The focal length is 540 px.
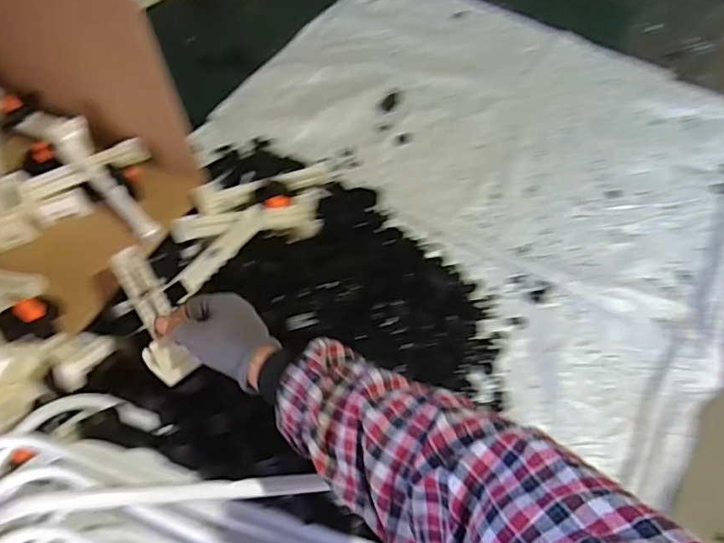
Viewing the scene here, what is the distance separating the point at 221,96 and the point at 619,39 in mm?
792

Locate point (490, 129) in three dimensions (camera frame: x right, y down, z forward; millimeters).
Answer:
(216, -240, 919)

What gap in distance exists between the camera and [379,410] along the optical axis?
404mm

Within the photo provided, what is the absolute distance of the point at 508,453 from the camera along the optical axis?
332 millimetres

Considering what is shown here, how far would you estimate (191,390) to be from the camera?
624mm

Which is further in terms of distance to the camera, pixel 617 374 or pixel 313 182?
pixel 313 182

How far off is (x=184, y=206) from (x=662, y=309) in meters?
0.703

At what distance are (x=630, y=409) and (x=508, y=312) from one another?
0.191 meters

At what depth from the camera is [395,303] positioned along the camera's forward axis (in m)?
0.711

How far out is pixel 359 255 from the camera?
76.6 cm

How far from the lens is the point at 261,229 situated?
76.3cm

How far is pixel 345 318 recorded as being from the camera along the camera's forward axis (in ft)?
2.299

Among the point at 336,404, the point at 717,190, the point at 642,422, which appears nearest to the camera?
the point at 336,404

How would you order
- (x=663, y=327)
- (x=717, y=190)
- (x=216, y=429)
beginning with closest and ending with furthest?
(x=216, y=429) < (x=663, y=327) < (x=717, y=190)

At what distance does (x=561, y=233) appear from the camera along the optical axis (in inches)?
32.07

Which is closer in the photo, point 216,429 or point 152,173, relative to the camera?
point 216,429

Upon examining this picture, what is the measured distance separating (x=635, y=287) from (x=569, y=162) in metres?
0.236

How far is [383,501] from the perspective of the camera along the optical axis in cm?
37.7

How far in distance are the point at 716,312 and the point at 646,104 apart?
0.422 m

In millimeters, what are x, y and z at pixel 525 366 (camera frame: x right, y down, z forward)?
(214, 125, 710)

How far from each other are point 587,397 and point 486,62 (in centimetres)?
63.3

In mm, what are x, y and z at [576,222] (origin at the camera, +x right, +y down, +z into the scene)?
(325, -75, 826)
